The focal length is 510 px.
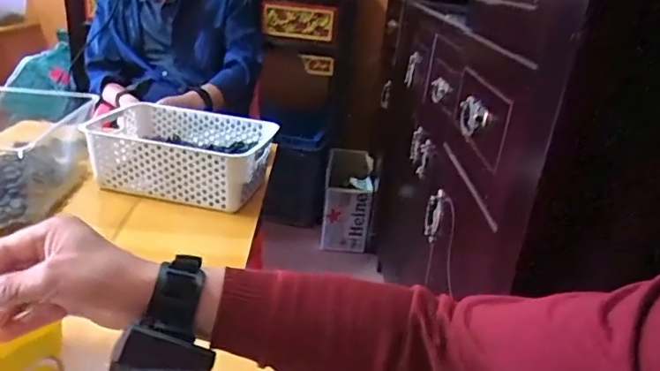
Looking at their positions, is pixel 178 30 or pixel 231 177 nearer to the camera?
pixel 231 177

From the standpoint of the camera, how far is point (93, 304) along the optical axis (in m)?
0.38

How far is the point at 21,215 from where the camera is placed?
77.2 cm

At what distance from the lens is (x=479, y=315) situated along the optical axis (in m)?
0.39

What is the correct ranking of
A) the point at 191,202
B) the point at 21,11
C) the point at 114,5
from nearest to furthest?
the point at 191,202 → the point at 114,5 → the point at 21,11

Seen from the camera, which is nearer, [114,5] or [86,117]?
[86,117]

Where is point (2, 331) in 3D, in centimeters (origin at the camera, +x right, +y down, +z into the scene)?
(-24.6, 11.0, 38.5)

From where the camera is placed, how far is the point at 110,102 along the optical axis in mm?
1376

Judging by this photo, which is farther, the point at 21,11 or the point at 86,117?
the point at 21,11

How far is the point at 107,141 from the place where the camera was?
2.879 ft

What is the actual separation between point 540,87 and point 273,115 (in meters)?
1.49

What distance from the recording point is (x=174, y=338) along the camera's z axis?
38.2 centimetres

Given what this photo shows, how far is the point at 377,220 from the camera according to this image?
1.71 metres

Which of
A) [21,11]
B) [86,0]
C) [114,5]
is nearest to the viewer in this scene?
[114,5]

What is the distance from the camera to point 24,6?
2.45 metres

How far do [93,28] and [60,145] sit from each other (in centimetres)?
56.0

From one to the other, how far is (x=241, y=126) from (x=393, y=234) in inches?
33.38

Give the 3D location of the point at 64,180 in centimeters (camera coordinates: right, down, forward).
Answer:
(-47.5, -0.9, 91.8)

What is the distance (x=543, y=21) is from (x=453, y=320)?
13.37 inches

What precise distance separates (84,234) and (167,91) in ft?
3.48

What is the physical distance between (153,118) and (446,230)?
632mm

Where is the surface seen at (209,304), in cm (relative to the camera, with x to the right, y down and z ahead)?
(-9.7, 9.5, 41.1)

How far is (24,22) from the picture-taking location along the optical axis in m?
2.48
